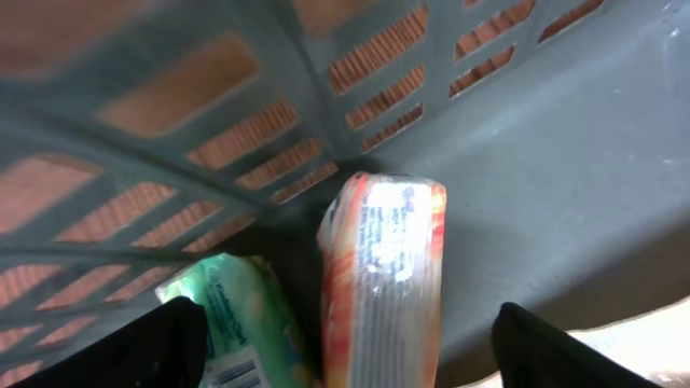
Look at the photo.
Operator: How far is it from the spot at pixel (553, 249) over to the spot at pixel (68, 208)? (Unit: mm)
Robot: 151 millimeters
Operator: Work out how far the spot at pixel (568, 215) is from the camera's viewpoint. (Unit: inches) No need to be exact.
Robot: 5 inches
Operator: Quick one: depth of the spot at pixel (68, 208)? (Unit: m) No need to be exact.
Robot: 0.07 meters
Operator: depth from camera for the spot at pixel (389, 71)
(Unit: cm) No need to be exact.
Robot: 9 centimeters
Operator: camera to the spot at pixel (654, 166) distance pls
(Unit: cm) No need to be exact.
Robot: 13 centimeters
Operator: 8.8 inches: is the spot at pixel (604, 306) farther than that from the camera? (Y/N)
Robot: N
